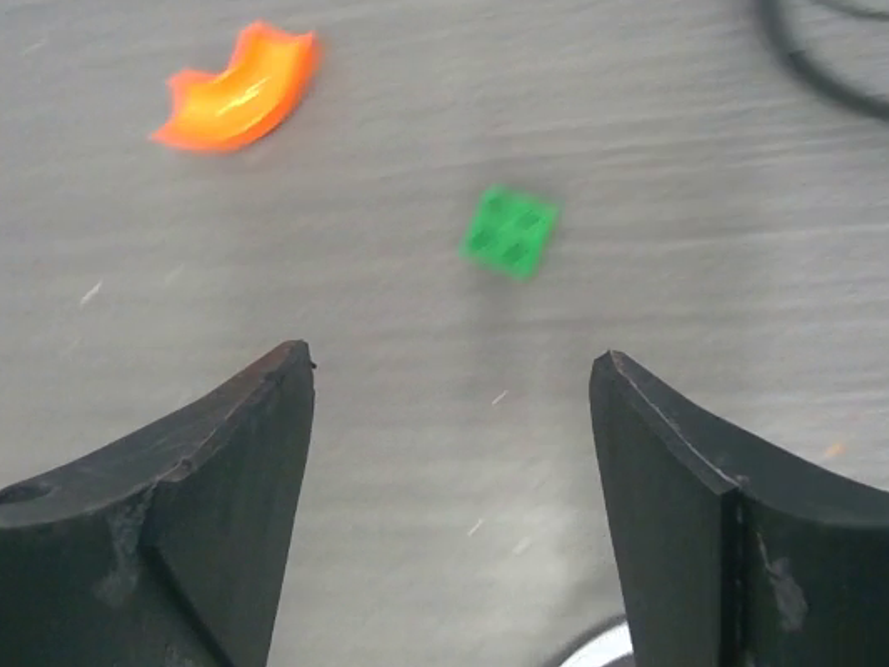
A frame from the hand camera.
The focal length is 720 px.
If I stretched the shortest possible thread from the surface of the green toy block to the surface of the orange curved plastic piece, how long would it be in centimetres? 10.4
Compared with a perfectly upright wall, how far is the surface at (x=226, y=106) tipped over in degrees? 82
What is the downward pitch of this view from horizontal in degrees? 77
